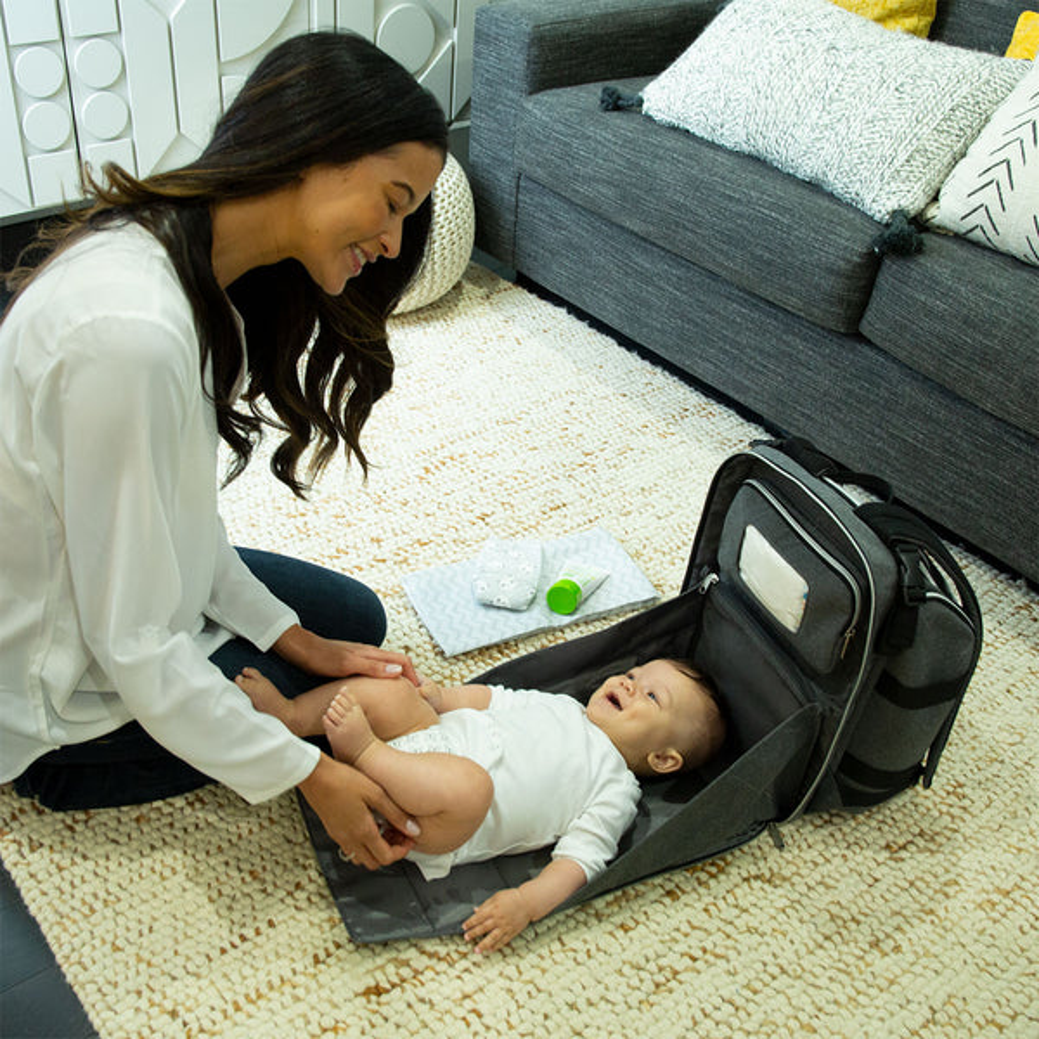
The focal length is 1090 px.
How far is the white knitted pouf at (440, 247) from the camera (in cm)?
235.0
